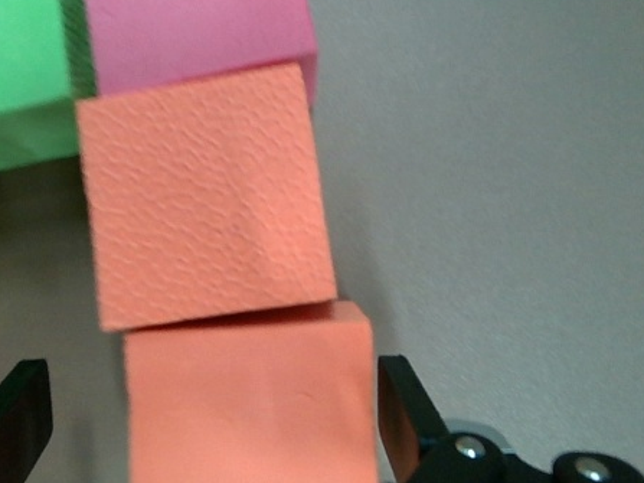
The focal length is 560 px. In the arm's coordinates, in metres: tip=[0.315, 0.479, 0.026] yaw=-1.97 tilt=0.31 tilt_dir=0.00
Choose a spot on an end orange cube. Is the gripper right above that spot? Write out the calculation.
End orange cube: at (249, 408)
Going straight down, the gripper lands at: (216, 368)
Gap right in the picture ≈ 0.015 m
Gap up in the picture ≈ -0.001 m
Picture right, in the arm's axes = (cos(yaw), sin(yaw)) = (cos(-1.97), sin(-1.97)) = (-0.389, -0.921)
Picture up, in the arm's axes = (-sin(yaw), cos(yaw)) = (0.921, -0.389)
Move = gap right × picture right + gap up × picture up = 0.015 × (-0.389, -0.921) + (-0.001) × (0.921, -0.389) = (-0.007, -0.013) m
Goal = tip + move = (0.315, 0.479) + (-0.007, -0.013) = (0.308, 0.466) m
Distance to move = √((-0.007)² + (-0.013)²) = 0.015 m
Lined up (within 0.02 m)? 0.015 < 0.02, so yes
